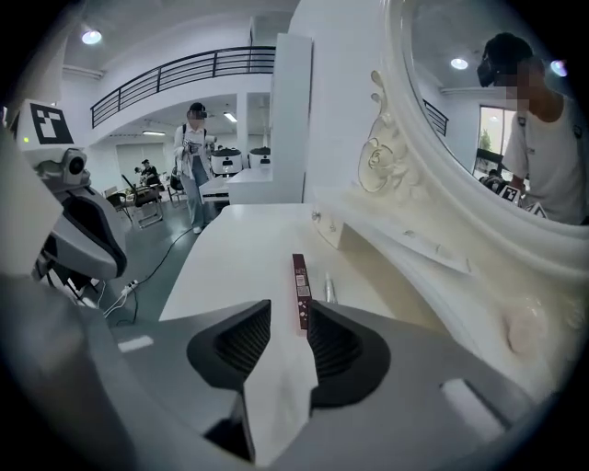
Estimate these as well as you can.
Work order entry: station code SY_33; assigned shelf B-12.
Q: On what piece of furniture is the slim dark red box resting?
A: On the white dressing table.
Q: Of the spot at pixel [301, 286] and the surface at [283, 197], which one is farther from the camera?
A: the surface at [283, 197]
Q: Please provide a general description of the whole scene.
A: A gripper with black ridged fingers faces a white dressing table with an ornate oval mirror, and a slim dark red box and a slender pale object lie on the tabletop. A person wearing a cap and a white top is reflected in the mirror. Behind the table is a bright white room with a balcony railing, where another person is standing and some chairs are visible.
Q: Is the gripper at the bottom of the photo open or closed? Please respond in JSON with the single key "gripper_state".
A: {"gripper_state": "open"}
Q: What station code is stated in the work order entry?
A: The station code stated in the work order entry is SY_33.
